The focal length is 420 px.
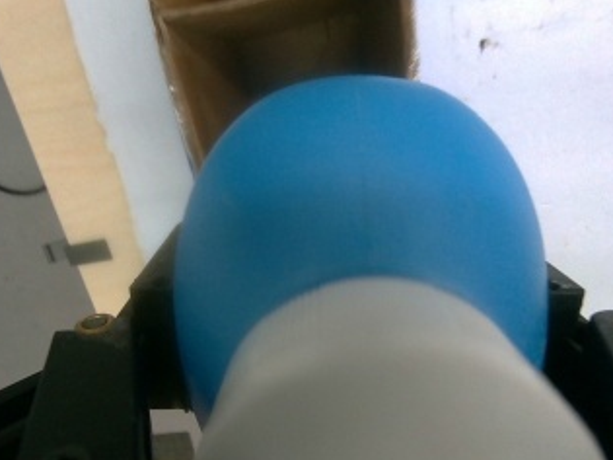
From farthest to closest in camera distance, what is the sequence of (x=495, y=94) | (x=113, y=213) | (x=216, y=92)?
(x=113, y=213) → (x=495, y=94) → (x=216, y=92)

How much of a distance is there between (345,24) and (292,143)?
0.27 meters

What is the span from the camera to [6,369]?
1291mm

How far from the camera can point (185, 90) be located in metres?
0.18

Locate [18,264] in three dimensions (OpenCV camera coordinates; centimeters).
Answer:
(-81.9, 9.7, 116.4)

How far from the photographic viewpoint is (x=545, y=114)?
1.067ft

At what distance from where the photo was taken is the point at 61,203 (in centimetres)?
38.9

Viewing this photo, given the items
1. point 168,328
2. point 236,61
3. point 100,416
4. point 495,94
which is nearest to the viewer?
point 100,416

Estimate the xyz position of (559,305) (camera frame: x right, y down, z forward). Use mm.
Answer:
(52, 16, 89)

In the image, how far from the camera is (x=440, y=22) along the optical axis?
1.010 feet

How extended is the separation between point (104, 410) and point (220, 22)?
18.4 cm

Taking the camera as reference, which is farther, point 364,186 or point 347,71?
point 347,71

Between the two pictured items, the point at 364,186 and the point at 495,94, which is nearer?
the point at 364,186

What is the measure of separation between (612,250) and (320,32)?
297mm

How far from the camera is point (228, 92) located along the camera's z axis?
0.26 metres

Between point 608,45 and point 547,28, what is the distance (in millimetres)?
45

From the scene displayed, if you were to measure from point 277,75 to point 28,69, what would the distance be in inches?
8.45

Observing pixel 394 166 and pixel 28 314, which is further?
pixel 28 314

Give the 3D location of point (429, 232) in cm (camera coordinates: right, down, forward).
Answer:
(2.1, 0.1, 7.4)

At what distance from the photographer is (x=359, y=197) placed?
0.07m

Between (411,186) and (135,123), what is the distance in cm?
33.1

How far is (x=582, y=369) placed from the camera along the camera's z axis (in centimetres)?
8.2

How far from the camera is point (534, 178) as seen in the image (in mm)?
341
